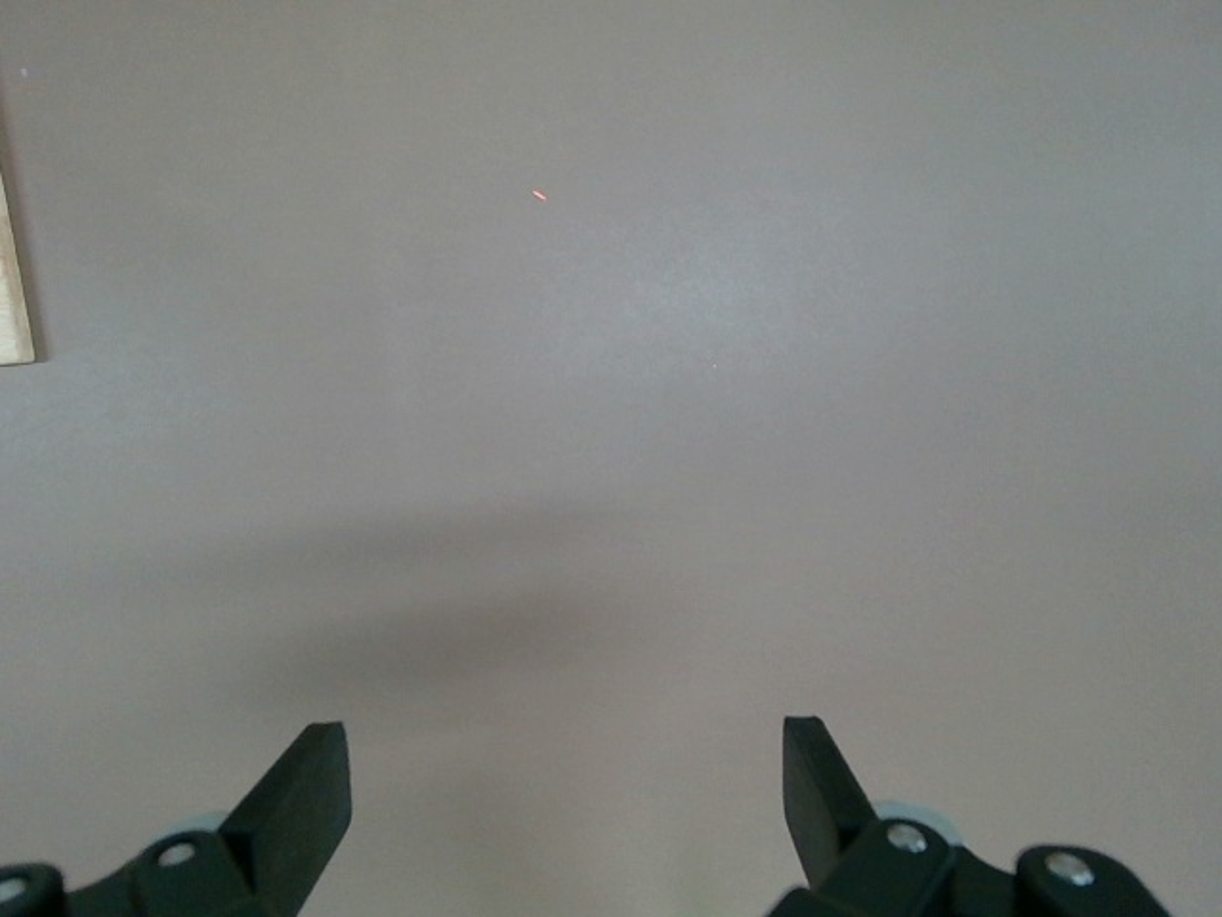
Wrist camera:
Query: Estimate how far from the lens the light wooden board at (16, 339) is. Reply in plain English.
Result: 22.4 inches or so.
